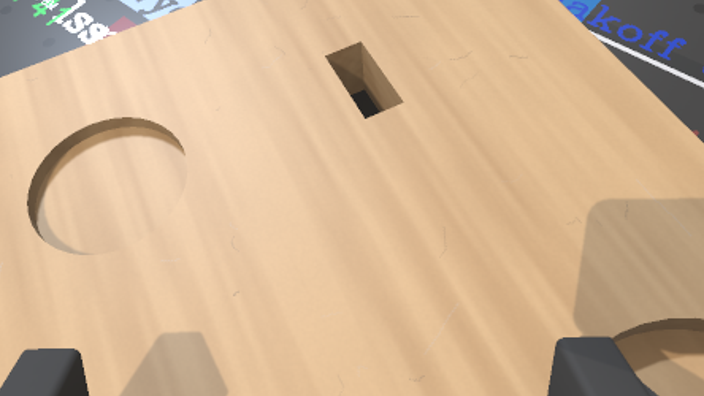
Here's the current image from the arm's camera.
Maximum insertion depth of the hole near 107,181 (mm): 4 mm
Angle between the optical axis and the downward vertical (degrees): 31°
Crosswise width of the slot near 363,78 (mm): 10 mm
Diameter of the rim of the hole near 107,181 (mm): 36 mm
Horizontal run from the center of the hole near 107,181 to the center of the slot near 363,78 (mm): 63 mm
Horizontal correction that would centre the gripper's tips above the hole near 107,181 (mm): 69 mm
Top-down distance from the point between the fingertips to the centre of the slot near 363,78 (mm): 75 mm
